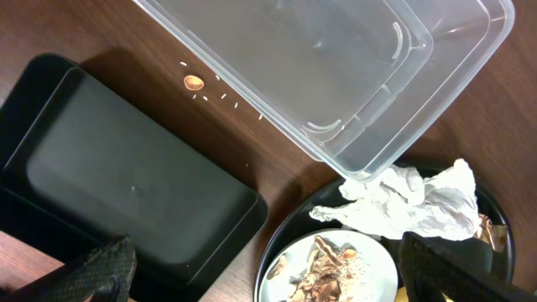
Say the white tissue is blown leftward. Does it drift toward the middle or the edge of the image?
The middle

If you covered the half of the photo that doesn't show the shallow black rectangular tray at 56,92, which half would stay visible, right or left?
Left

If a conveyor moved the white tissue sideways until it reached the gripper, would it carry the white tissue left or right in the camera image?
Left

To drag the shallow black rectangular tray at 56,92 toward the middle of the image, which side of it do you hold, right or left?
Right

